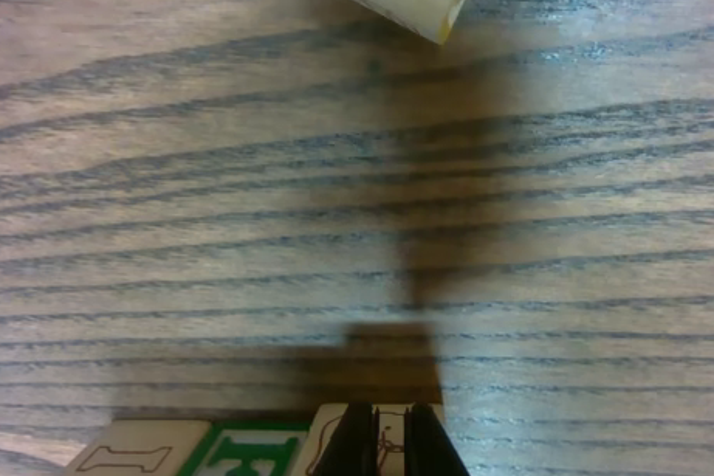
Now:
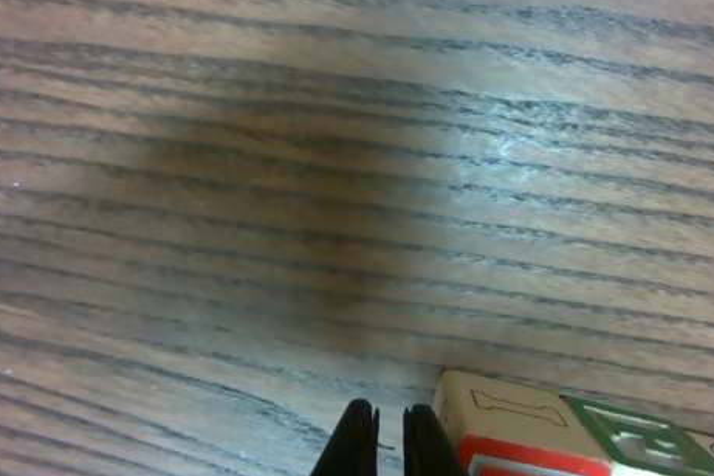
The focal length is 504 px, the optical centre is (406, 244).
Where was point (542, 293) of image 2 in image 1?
[183, 335]
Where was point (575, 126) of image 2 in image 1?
[145, 179]
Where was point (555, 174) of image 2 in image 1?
[147, 228]
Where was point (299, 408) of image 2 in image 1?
[37, 453]
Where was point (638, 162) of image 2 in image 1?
[218, 197]
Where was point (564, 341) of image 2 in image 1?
[220, 372]
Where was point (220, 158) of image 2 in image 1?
out of view
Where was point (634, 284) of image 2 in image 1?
[261, 312]
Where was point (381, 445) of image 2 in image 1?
on the gripper
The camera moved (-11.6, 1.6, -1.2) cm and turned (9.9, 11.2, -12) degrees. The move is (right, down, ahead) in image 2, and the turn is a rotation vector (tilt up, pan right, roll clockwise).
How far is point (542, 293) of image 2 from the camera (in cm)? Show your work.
In image 1: (183, 335)
Lens distortion: small
Without the rotation = (183, 335) rotated by (-9.9, -11.2, 12) degrees = (12, 377)
Disparity in x = 12 - 542 = -530 px
Pixels from centre = 12 - 406 = -394 px
Depth = (focal length * move right - pixels from centre * move ahead) / disparity = (504 * (-11.6) - (-394) * (-1.2)) / (-530) = (-5846.4 - 472.8) / (-530) = -6319.2 / (-530) = 11.9 cm
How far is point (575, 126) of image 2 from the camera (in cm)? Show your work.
In image 1: (145, 179)
Lens distortion: small
Without the rotation = (145, 179) rotated by (-9.9, -11.2, 12) degrees = (24, 194)
Disparity in x = 24 - 575 = -551 px
Pixels from centre = 24 - 406 = -382 px
Depth = (focal length * move right - pixels from centre * move ahead) / disparity = (504 * (-11.6) - (-382) * (-1.2)) / (-551) = (-5846.4 - 458.4) / (-551) = -6304.8 / (-551) = 11.4 cm
